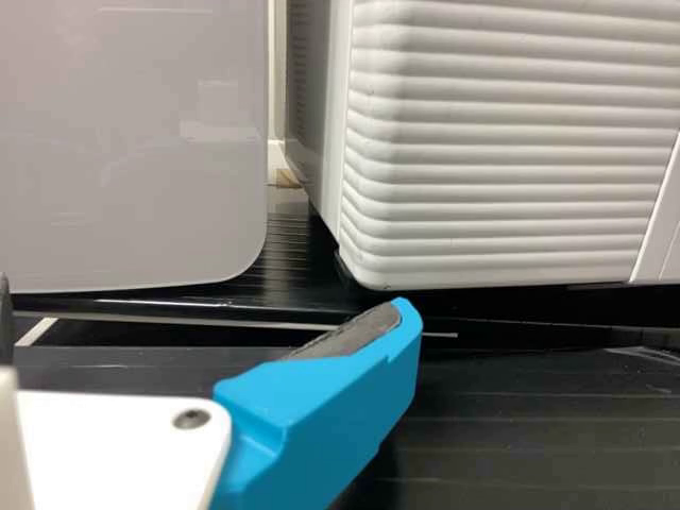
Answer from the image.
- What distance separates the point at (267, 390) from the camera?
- About 9.0 cm from the camera.
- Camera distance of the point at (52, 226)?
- It's roughly 25.4 cm from the lens.
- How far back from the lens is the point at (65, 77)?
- The depth is 22.4 cm.
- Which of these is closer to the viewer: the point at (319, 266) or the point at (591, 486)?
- The point at (591, 486), by the look of it.
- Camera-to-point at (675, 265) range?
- The camera is 26.4 cm from the point at (675, 265).
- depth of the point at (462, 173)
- Estimated at 22.6 cm.
